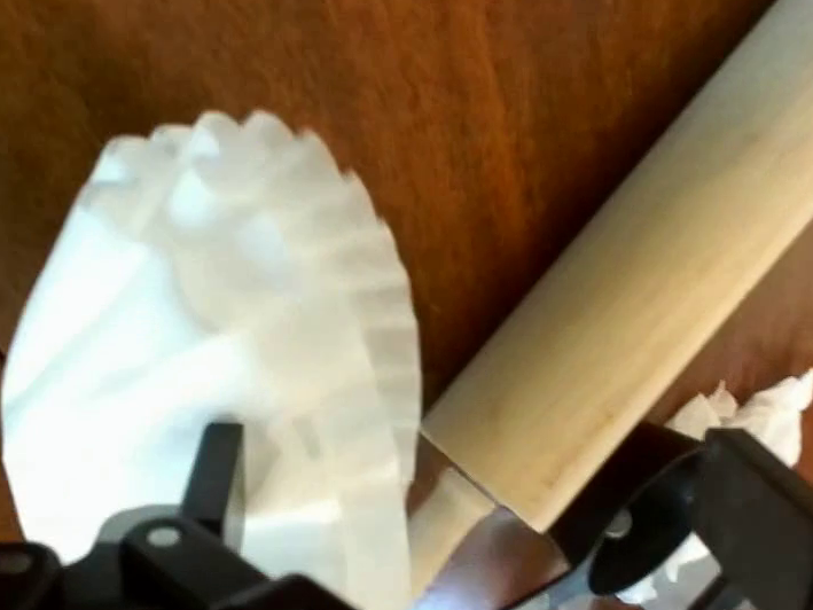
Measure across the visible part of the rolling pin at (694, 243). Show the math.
True size ≈ 5.6 cm
Endpoints: (623, 182), (749, 291)
Apparent size = sqrt((749 - 623)^2 + (291 - 182)^2) = 167 px
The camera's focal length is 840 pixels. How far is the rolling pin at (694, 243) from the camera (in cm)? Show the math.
Depth = focal length * true size / apparent size = 840 * 5.6 / 167 = 28.2 cm
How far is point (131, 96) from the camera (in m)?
0.20
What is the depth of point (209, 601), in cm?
9.7
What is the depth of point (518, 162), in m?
0.28
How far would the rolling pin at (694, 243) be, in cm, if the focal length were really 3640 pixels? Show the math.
Depth = focal length * true size / apparent size = 3640 * 5.6 / 167 = 122.1 cm
